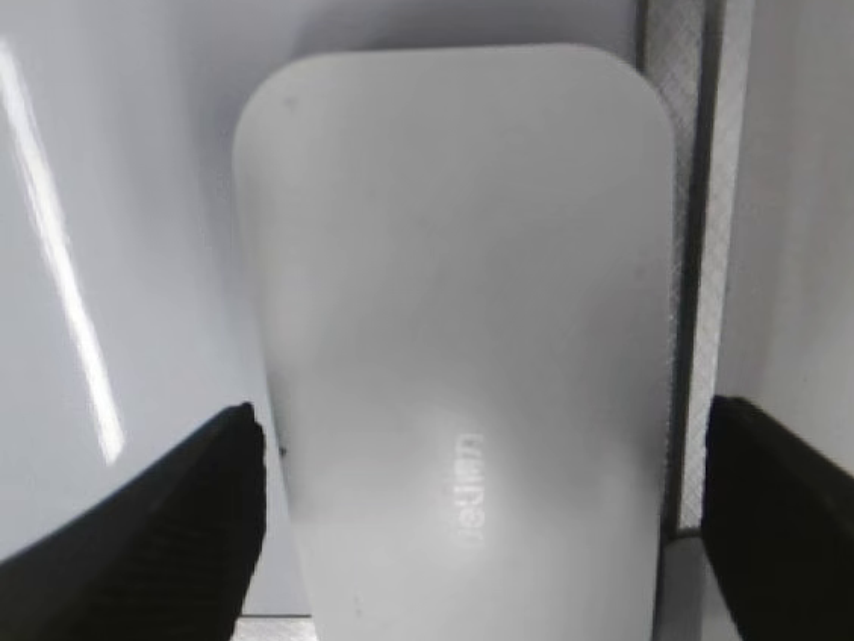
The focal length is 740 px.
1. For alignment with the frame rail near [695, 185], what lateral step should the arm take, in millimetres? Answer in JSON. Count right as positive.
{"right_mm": 38}
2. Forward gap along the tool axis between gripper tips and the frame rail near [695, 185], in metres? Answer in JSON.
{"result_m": 0.026}
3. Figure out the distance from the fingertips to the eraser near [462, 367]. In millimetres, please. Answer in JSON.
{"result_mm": 16}
